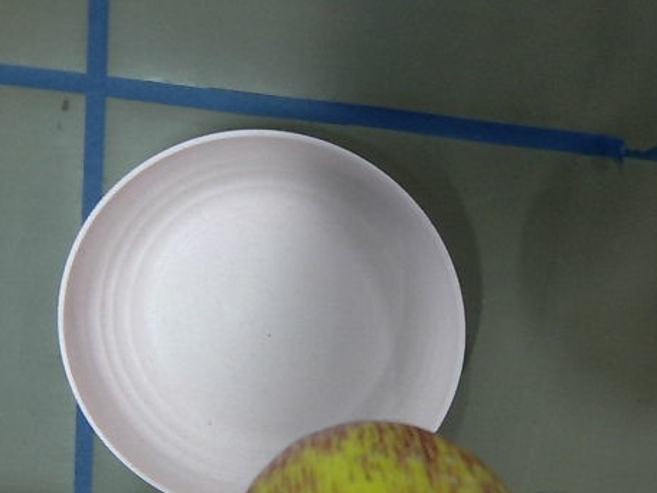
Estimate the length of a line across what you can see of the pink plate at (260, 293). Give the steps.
Real span ≈ 19.5 cm
Opposite edges: (67, 371), (439, 240)
Span in pixels = √((439 − 67)² + (371 − 240)²) = 394 px
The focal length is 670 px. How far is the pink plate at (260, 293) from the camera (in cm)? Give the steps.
Distance = focal length × real span / span in pixels = 670 × 19.5 / 394 = 33.2 cm
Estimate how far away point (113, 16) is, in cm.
31.7
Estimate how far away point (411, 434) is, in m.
0.15
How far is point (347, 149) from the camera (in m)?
0.33
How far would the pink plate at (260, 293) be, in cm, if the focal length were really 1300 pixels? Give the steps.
Distance = focal length × real span / span in pixels = 1300 × 19.5 / 394 = 64.3 cm
